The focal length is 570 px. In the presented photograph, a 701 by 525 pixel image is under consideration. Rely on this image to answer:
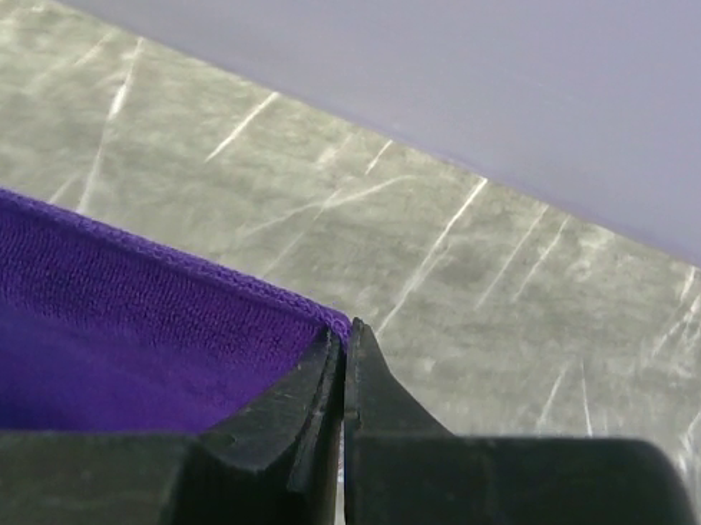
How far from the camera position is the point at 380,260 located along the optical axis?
35.2cm

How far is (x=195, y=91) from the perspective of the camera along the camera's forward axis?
36.3 centimetres

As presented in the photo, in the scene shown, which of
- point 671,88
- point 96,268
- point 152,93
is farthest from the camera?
point 152,93

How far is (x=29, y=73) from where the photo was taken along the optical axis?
1.145ft

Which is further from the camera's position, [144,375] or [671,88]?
[671,88]

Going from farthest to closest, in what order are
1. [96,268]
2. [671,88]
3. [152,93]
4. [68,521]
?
[152,93]
[671,88]
[96,268]
[68,521]

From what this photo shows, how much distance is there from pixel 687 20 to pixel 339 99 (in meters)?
0.204

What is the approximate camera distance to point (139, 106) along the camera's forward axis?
0.354 m

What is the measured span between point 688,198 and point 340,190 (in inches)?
8.96

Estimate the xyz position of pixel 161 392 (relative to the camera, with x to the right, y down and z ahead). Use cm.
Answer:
(-5.6, 3.8, 16.8)

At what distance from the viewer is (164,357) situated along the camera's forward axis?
0.161 metres

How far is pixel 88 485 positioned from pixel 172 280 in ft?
0.406

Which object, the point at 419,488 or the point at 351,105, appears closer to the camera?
the point at 419,488

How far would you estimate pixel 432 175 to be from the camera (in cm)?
37.3

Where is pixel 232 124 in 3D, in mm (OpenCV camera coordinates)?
(-75, -88, 361)

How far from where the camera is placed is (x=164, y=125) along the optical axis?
35.4cm

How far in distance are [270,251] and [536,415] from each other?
7.56 inches

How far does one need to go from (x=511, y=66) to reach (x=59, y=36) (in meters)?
0.282

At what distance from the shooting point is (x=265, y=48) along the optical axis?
0.361 m

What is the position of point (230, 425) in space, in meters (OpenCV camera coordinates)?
(-0.017, 0.024, 0.082)

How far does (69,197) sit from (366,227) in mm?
177

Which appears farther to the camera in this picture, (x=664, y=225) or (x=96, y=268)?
(x=664, y=225)

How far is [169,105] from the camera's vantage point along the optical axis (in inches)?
14.08
